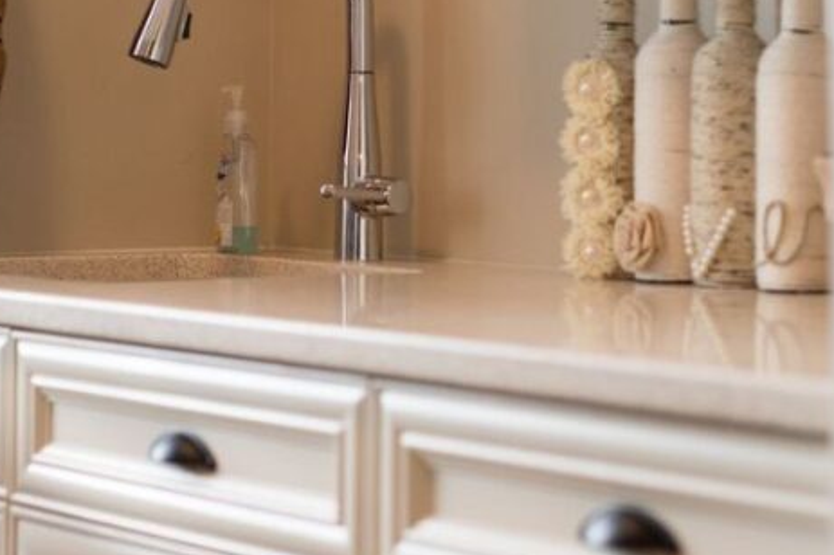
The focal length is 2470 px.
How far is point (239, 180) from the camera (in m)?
2.88
